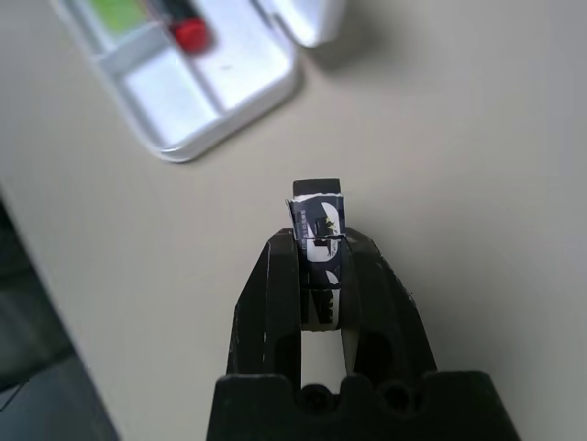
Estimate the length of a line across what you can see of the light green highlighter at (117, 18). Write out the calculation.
Physical span ≈ 2.5 cm
Endpoints: (100, 18), (147, 18)
Apparent span = 147 - 100 = 47 px
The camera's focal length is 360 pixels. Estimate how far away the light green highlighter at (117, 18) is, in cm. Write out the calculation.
Depth = focal length × physical span / apparent span = 360 × 2.5 / 47 = 19.1 cm
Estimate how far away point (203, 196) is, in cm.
18.2
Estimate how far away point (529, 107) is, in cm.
17.7
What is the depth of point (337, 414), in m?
0.058
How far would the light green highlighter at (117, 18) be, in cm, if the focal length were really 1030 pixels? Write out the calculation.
Depth = focal length × physical span / apparent span = 1030 × 2.5 / 47 = 54.8 cm
